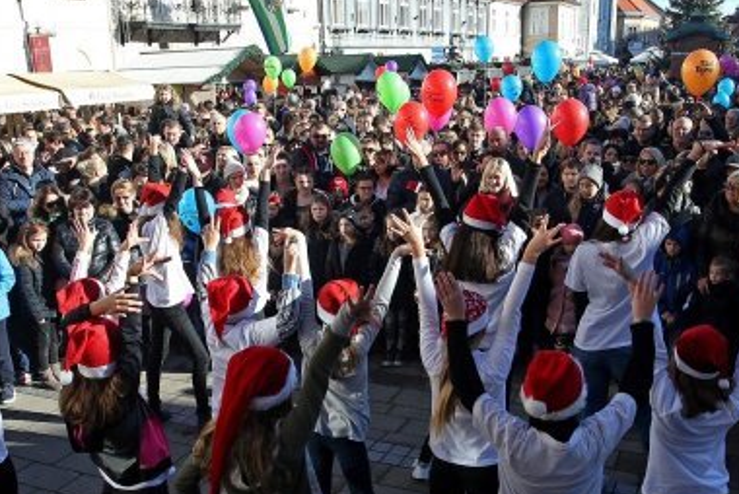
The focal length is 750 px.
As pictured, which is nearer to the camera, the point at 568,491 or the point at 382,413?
the point at 568,491

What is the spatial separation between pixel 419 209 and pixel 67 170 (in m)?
6.06

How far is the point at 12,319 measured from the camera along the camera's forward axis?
285 inches

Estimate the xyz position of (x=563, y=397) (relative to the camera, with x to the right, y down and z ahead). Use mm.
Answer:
(738, 575, 2816)

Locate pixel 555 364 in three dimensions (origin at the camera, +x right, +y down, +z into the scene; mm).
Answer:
(717, 455, 2857)

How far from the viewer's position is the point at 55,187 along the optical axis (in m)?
7.61

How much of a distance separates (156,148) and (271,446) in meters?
8.39

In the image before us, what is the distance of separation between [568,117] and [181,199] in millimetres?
4580

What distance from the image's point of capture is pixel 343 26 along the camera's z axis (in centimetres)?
3488

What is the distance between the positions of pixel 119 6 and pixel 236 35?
5.42 meters

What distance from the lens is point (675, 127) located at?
33.0 ft

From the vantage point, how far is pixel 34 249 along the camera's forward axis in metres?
7.06

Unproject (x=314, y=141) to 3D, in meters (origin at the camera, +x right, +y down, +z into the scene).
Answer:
(-0.92, -1.76, 12.83)

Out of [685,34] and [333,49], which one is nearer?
[333,49]

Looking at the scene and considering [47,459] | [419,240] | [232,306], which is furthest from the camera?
[47,459]

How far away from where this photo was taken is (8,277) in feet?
22.1

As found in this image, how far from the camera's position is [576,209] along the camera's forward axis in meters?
7.43

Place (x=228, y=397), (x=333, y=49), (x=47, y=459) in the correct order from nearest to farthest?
1. (x=228, y=397)
2. (x=47, y=459)
3. (x=333, y=49)

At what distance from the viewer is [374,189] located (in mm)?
8101

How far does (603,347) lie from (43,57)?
63.3 feet

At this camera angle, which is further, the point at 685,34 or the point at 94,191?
the point at 685,34

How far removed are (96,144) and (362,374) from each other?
29.5 ft

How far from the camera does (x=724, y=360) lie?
319 centimetres
